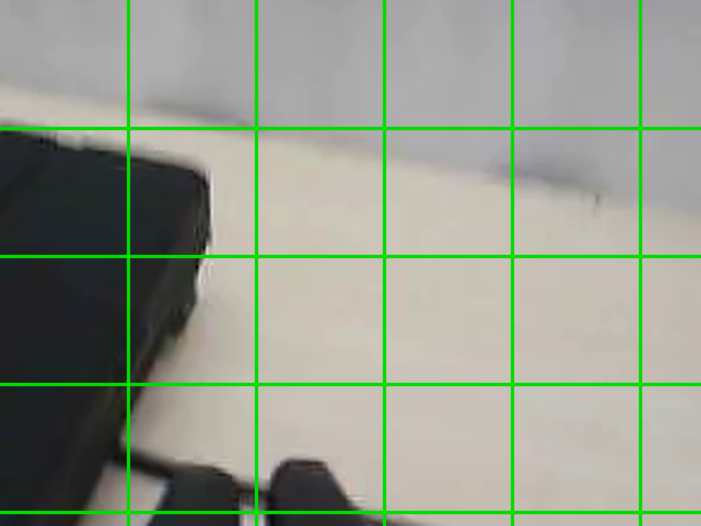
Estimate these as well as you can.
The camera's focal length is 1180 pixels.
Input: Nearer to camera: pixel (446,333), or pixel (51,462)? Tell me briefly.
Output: Pixel (51,462).
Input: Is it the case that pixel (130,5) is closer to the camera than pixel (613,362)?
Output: no
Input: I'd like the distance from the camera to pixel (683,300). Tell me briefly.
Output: I'd estimate 630 mm.
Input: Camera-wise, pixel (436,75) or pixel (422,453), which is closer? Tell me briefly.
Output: Pixel (422,453), by the look of it.
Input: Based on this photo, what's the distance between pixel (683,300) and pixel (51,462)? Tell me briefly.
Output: Roughly 393 mm.
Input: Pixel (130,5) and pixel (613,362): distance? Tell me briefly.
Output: It's about 330 mm.
